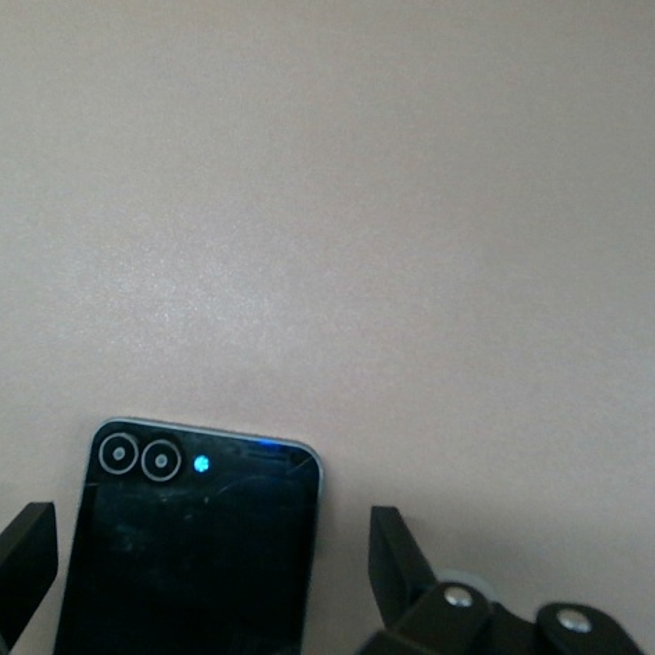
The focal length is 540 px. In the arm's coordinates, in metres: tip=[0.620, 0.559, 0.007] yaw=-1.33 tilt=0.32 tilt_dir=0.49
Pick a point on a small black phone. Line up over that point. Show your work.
Small black phone: pixel (189, 553)
Where the gripper would land: (218, 519)
Gap right in the picture ≈ -0.010 m
Gap up in the picture ≈ -0.010 m
Picture right, in the arm's axes = (cos(yaw), sin(yaw)) = (cos(-1.33), sin(-1.33)) = (0.238, -0.971)
Picture up, in the arm's axes = (-sin(yaw), cos(yaw)) = (0.971, 0.238)
Move = gap right × picture right + gap up × picture up = -0.010 × (0.238, -0.971) + (-0.010) × (0.971, 0.238) = (-0.012, 0.007) m
New position = tip + move = (0.620, 0.559) + (-0.012, 0.007) = (0.608, 0.566) m
Distance to move = √((-0.012)² + 0.007²) = 0.014 m
Lined up to begin with (within 0.02 m)? 0.014 < 0.02, so yes
